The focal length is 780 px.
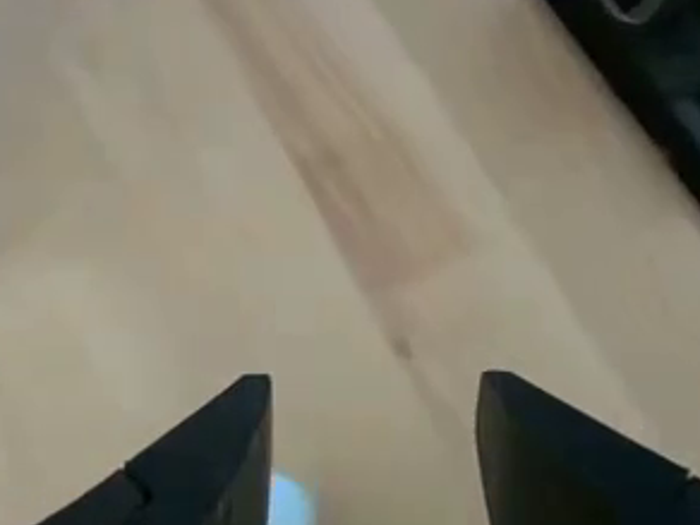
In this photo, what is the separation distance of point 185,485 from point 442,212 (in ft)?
0.570

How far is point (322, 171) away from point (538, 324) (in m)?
0.078

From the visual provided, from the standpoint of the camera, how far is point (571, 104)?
255 mm

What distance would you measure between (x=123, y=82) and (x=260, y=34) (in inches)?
1.88

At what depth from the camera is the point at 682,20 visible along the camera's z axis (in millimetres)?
229

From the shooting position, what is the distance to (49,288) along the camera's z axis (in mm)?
216

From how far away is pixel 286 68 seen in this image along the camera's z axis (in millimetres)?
251

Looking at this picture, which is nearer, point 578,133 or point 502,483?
point 502,483

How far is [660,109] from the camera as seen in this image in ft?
0.801

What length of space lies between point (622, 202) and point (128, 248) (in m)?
0.149

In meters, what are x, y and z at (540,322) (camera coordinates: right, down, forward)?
(0.053, 0.017, 0.224)

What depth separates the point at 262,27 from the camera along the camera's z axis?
25.7 centimetres

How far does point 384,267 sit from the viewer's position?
0.745ft

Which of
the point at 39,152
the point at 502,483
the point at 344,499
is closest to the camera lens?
the point at 502,483

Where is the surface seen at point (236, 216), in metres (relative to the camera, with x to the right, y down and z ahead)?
(-0.034, -0.014, 0.229)

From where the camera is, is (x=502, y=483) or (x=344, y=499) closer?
(x=502, y=483)

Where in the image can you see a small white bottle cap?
(288, 519)

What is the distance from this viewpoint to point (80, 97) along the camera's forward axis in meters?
0.241
